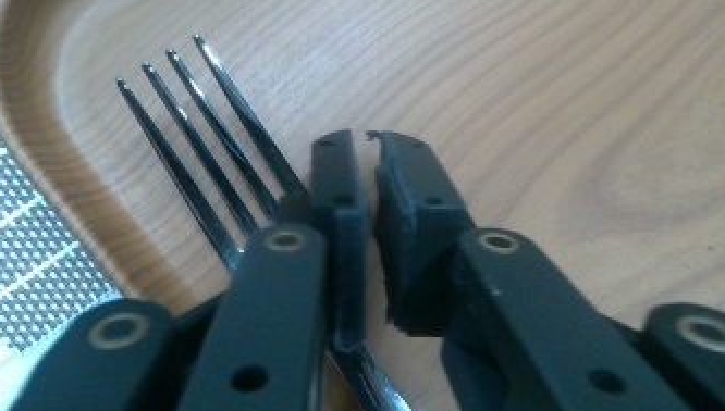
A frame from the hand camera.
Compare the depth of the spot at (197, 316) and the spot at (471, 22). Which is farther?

spot at (471, 22)

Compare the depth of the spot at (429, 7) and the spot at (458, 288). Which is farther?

spot at (429, 7)

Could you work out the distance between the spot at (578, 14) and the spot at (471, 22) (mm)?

30

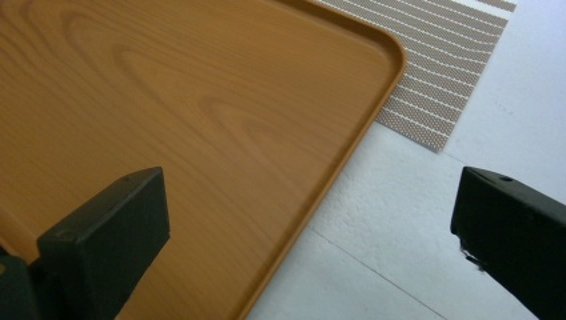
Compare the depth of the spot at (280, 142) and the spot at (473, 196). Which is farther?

spot at (280, 142)

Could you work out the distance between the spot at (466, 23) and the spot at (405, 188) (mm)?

166

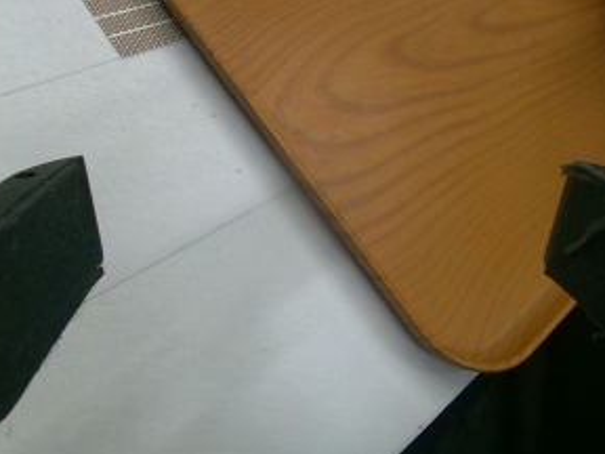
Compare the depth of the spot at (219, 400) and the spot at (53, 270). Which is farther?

spot at (219, 400)

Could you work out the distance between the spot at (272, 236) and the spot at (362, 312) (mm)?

48

